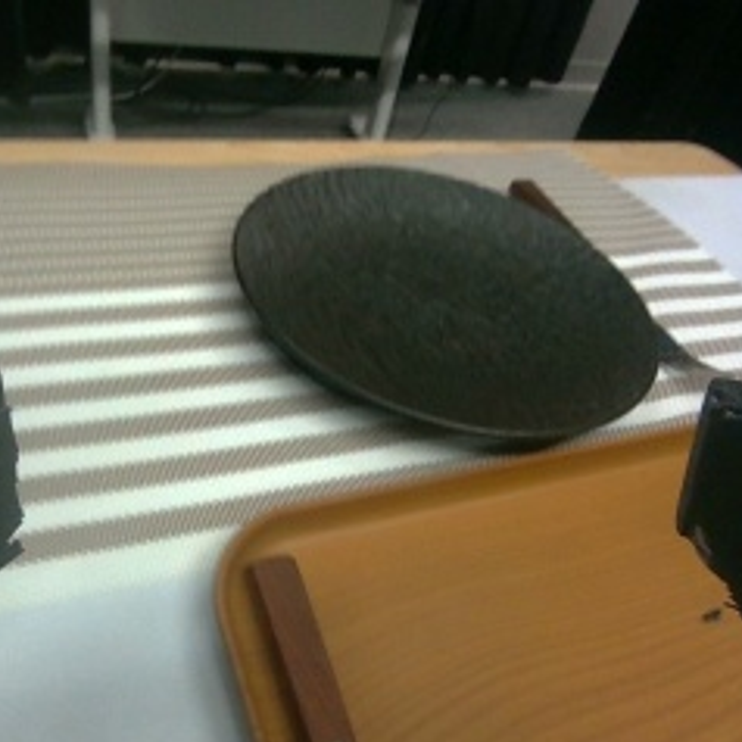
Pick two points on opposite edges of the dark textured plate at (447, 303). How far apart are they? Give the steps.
True size ≈ 20.1 cm
Opposite edges: (238, 232), (652, 370)
Apparent size = √((652 - 238)² + (370 - 232)²) = 436 px
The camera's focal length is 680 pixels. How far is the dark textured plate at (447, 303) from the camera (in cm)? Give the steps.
Depth = focal length · true size / apparent size = 680 · 20.1 / 436 = 31.3 cm
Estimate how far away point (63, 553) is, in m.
0.22
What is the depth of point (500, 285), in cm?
35.7
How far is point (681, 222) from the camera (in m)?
0.47
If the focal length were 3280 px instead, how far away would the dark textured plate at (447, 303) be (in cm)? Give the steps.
Depth = focal length · true size / apparent size = 3280 · 20.1 / 436 = 151.2 cm
